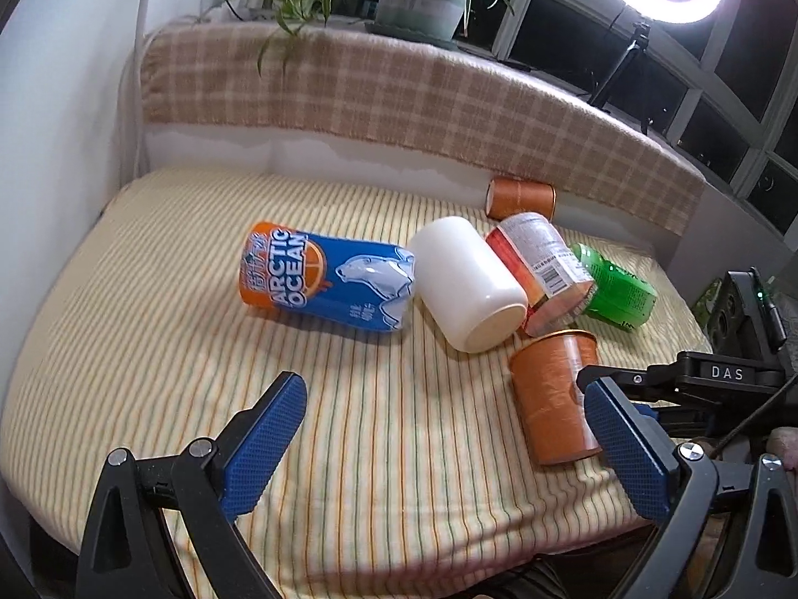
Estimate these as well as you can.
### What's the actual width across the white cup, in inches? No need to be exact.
3

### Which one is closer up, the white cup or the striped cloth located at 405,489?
striped cloth

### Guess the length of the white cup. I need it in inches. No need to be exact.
4

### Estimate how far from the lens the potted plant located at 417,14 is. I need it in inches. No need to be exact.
14

